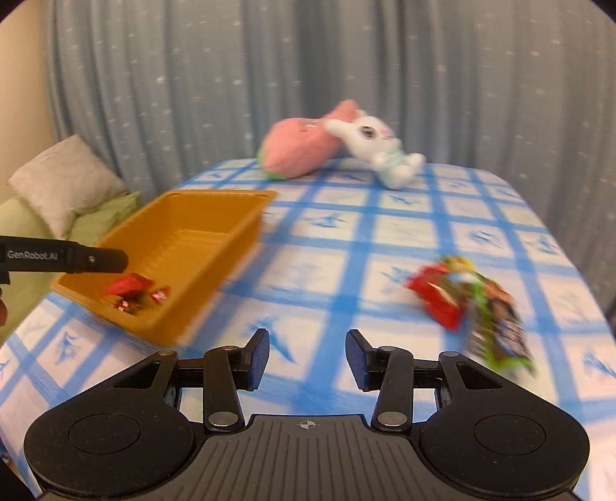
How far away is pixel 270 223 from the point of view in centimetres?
44.9

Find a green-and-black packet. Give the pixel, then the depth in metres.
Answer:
[497, 324], 0.204 metres

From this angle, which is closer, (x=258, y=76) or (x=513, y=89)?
(x=513, y=89)

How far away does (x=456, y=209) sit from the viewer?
45.0 cm

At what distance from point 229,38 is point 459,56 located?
65.0 cm

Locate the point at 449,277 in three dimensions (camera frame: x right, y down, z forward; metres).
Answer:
(0.165, 0.013, 0.304)

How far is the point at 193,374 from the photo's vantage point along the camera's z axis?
81 mm

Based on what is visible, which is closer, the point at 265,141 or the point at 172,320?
the point at 172,320

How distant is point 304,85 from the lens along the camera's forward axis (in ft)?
2.376

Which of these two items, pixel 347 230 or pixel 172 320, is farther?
pixel 347 230

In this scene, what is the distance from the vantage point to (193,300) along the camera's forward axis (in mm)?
272

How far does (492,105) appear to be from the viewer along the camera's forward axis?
1.888 feet

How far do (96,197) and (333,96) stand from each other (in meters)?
0.984

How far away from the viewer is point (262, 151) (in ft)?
1.891

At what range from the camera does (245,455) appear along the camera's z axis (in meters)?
0.046

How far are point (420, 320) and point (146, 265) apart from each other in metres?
0.378

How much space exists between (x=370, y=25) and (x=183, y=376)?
77.6 centimetres

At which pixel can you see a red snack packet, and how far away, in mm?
(437, 297), 251 mm

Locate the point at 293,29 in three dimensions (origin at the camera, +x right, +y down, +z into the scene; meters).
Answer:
(-0.039, -0.656, 0.597)
